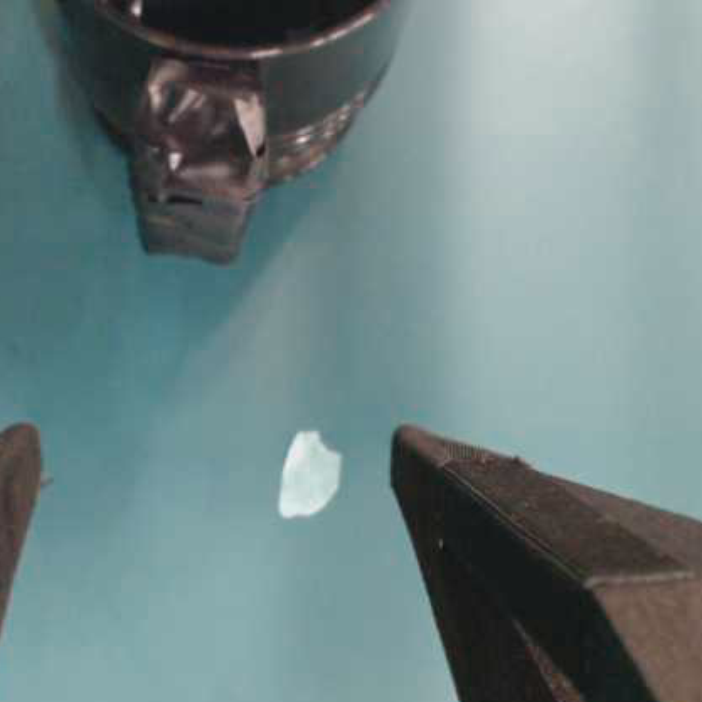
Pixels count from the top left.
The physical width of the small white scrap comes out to 0.5 inches.
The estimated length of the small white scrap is 0.8 inches.
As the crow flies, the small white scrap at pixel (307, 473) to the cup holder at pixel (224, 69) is 3.6 inches.
